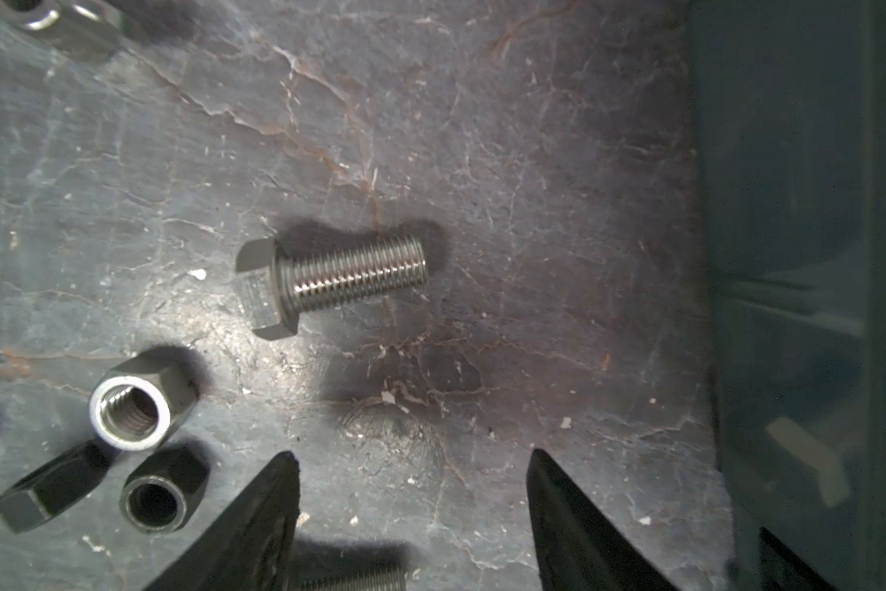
<question>Sweeping a vertical line from the image's left edge toward its right, would it reach the silver nut at [129, 413] before the silver bolt at [337, 279]?</question>
<answer>Yes</answer>
<question>If I poke the right side of the silver nut at [129, 413], as seen in the image, does it move closer to the silver bolt at [337, 279]?</question>
<answer>No</answer>
<question>Which way should the black nut at [154, 497] be pushed to move it toward the middle of the photo, right or left?</question>
<answer>Right</answer>
<question>Would pushing the black nut at [154, 497] toward the gripper mean moving it leftward in the camera's view?</question>
<answer>No</answer>
